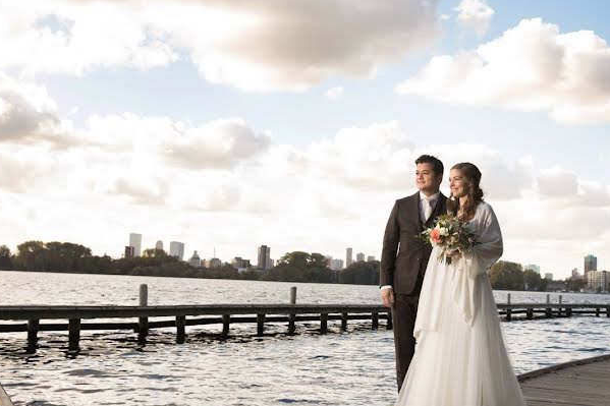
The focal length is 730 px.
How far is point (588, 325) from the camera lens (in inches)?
1841

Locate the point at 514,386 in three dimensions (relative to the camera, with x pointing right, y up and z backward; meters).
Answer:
(1.82, -1.59, -6.27)

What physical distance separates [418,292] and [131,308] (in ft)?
63.8

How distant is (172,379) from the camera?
16589 mm

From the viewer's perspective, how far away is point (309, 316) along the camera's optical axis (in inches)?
1334

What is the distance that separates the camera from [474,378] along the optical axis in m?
6.12

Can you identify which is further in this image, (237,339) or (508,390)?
(237,339)

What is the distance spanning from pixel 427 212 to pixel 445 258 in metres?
0.59

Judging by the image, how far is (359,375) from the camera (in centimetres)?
1753

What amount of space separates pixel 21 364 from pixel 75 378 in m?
3.18

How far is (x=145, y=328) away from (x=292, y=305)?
859 centimetres

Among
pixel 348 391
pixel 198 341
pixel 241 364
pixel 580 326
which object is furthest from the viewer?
pixel 580 326

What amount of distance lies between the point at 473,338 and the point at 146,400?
29.3ft

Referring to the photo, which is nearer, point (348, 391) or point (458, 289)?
point (458, 289)

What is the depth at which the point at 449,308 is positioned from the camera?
20.7 ft

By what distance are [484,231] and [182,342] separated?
2135 cm

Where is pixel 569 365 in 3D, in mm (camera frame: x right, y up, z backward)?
(4695, -2897, -12765)

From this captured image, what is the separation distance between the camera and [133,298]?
2751 inches

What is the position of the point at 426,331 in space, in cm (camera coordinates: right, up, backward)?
(106, -112, -638)

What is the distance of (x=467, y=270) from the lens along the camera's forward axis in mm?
6226

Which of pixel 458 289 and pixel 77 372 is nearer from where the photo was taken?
pixel 458 289

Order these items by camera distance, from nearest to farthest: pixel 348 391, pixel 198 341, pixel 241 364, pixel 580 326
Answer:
pixel 348 391
pixel 241 364
pixel 198 341
pixel 580 326

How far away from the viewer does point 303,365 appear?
19.7 m
